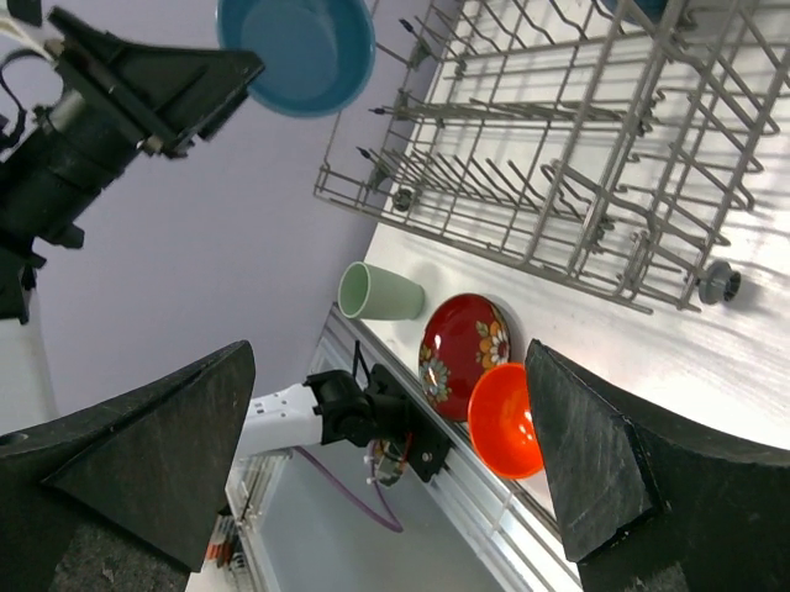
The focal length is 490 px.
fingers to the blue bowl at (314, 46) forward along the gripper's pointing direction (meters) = 0.30
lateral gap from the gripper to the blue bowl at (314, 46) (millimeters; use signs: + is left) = 65
